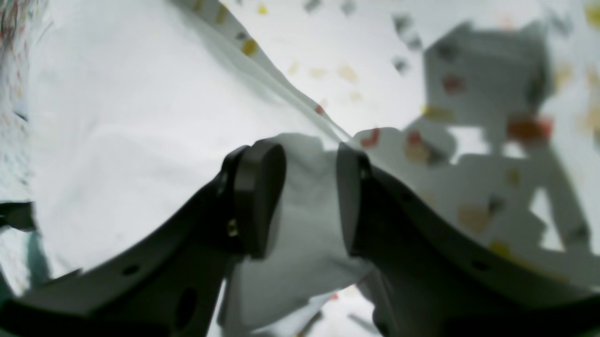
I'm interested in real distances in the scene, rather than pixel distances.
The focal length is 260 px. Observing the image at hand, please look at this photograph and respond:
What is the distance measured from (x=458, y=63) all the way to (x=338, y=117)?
0.058 m

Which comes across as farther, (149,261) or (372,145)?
(372,145)

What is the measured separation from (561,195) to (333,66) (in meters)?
0.114

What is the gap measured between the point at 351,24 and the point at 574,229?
133 mm

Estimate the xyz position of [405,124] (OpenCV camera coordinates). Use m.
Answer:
(0.049, -0.021, 0.122)

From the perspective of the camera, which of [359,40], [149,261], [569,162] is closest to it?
[149,261]

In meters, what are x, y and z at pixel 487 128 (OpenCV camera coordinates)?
(0.079, -0.017, 0.108)

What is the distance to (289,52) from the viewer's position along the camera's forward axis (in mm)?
150

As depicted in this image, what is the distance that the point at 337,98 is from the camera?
0.136 metres

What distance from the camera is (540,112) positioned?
10.1 cm

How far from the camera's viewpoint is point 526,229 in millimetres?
102

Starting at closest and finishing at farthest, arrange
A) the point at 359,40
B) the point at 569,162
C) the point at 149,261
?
1. the point at 149,261
2. the point at 569,162
3. the point at 359,40

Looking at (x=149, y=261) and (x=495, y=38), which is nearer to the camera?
(x=149, y=261)

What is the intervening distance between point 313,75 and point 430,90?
0.060 metres

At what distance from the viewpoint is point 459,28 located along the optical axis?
0.115 metres

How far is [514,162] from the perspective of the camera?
0.341ft

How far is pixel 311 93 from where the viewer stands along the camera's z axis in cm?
13.9

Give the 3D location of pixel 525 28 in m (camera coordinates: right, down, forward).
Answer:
(0.093, -0.058, 0.105)

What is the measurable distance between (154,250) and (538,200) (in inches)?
5.31

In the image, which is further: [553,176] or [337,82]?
[337,82]

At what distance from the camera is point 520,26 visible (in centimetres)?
10.6

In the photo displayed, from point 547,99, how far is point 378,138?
0.066 metres

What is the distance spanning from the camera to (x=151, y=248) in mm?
61
